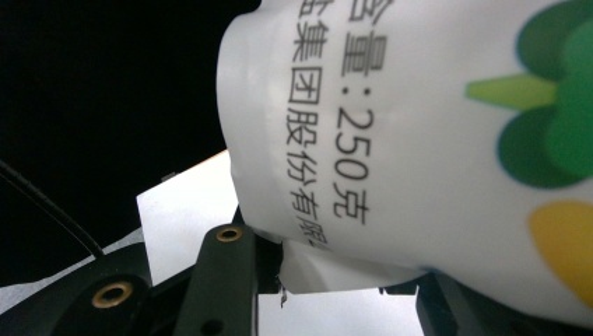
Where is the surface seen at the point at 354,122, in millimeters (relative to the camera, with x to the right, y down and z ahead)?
(11, -8, 57)

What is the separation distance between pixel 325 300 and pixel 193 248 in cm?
13.6

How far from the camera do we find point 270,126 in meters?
0.066

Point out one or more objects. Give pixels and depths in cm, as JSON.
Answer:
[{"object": "pouch wall", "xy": [434, 126], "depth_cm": 5.0}]

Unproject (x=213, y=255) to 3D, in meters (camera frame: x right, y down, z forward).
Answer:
(-0.019, 0.020, 0.071)

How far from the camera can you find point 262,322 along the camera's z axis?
19.9 centimetres

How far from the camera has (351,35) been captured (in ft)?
0.177

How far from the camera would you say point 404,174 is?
0.055 m

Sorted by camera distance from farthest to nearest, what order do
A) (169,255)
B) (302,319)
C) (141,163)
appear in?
(141,163) → (169,255) → (302,319)

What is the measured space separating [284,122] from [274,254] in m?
0.041

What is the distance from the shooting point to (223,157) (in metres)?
0.397

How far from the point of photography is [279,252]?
8.7cm

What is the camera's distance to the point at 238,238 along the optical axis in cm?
7.7

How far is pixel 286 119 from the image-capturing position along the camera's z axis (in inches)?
2.50

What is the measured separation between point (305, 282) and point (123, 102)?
0.515m

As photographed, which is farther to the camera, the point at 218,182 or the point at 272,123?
the point at 218,182

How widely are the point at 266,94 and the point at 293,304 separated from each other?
0.576 feet

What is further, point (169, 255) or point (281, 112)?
point (169, 255)
